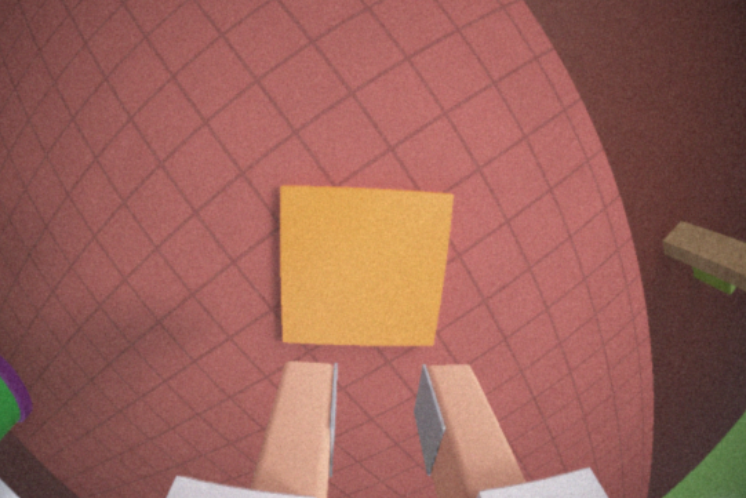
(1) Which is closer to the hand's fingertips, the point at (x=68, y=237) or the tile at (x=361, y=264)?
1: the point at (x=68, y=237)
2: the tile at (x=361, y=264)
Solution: 2
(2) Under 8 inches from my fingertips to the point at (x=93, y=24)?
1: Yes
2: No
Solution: 2
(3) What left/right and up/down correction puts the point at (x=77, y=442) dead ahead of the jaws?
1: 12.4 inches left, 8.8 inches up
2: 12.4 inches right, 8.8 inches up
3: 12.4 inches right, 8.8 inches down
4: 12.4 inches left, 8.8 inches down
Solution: 4
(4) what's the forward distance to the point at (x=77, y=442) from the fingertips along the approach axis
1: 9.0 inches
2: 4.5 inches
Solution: 2
